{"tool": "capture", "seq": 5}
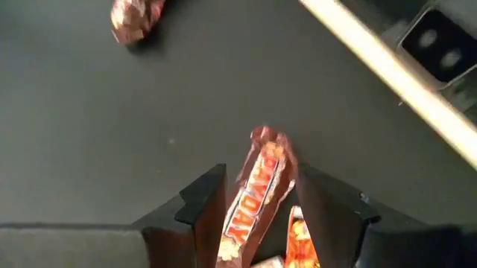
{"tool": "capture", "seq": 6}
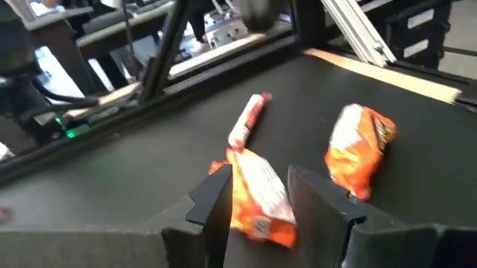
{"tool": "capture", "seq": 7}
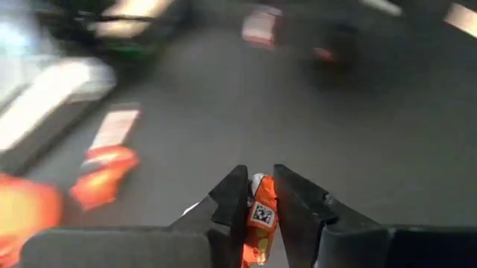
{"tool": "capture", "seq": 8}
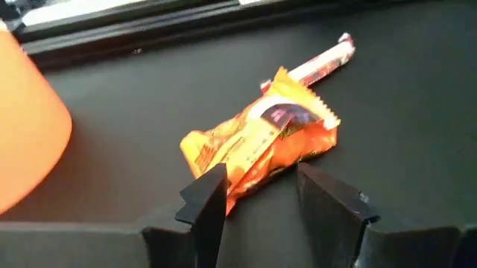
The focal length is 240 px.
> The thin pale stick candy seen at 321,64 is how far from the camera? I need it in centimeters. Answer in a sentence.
The distance between the camera and the thin pale stick candy seen at 321,64 comes out to 16.0 centimeters.
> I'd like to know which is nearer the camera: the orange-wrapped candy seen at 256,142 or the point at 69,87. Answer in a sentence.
Between the orange-wrapped candy seen at 256,142 and the point at 69,87, the one more in the foreground is the orange-wrapped candy seen at 256,142.
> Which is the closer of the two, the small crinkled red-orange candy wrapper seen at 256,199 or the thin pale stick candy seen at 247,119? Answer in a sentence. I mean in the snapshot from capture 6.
Measured from the camera, the closer of the small crinkled red-orange candy wrapper seen at 256,199 and the thin pale stick candy seen at 247,119 is the small crinkled red-orange candy wrapper.
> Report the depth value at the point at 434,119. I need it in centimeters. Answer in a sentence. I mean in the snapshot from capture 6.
From where the picture was taken, the point at 434,119 is about 16.0 centimeters away.
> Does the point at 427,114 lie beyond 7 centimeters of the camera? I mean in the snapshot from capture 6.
yes
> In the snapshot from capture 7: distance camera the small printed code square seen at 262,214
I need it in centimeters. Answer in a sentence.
Along the camera's viewing axis, the small printed code square seen at 262,214 is 9.1 centimeters out.
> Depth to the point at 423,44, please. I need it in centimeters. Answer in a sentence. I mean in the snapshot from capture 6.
The distance from the camera to the point at 423,44 is 37.1 centimeters.
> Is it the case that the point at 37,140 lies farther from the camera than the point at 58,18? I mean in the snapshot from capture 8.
no
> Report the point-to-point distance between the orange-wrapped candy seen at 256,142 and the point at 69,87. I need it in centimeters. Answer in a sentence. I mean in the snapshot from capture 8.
The distance separating the orange-wrapped candy seen at 256,142 and the point at 69,87 is roughly 19.7 centimeters.
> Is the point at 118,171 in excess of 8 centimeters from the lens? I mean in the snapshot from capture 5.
yes
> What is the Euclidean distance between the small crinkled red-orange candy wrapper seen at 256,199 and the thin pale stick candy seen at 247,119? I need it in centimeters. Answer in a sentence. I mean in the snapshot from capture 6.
In the real scene, the small crinkled red-orange candy wrapper seen at 256,199 and the thin pale stick candy seen at 247,119 are separated by 10.1 centimeters, point to point.
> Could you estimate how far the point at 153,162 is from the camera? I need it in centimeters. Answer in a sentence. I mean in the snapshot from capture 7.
The point at 153,162 appears at a camera distance of 32.6 centimeters.
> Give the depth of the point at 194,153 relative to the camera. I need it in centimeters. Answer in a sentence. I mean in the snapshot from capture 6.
The estimated depth of the point at 194,153 from the camera is 21.0 centimeters.
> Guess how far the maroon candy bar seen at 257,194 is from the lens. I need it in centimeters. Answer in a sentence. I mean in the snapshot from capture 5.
The maroon candy bar seen at 257,194 has a depth from the camera of 15.7 centimeters.
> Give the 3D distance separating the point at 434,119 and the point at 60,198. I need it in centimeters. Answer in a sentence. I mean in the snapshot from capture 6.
The point at 434,119 and the point at 60,198 are 30.3 centimeters apart.
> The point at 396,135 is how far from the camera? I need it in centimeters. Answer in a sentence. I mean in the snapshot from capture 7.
The distance from the camera to the point at 396,135 is 21.5 centimeters.
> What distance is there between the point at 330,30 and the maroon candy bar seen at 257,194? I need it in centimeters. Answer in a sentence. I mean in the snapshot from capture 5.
The vector from the point at 330,30 to the maroon candy bar seen at 257,194 has a length of 14.4 centimeters.
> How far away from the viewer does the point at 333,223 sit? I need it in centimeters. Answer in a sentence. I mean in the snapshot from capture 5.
In camera coordinates, the point at 333,223 has a depth of 7.3 centimeters.
